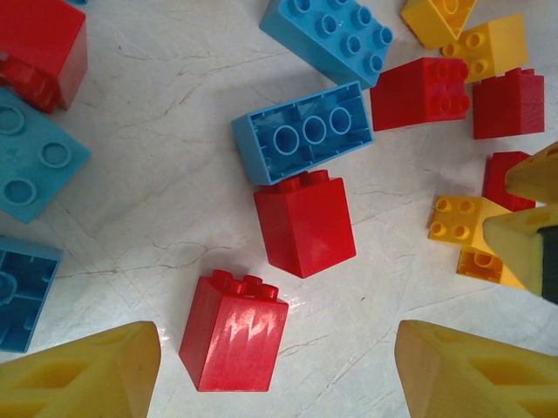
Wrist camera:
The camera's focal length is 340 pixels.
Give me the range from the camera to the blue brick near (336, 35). Around 16.4 cm
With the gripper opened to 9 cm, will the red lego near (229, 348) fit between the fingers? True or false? True
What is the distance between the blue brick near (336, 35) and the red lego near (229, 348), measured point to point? Around 15.0 cm
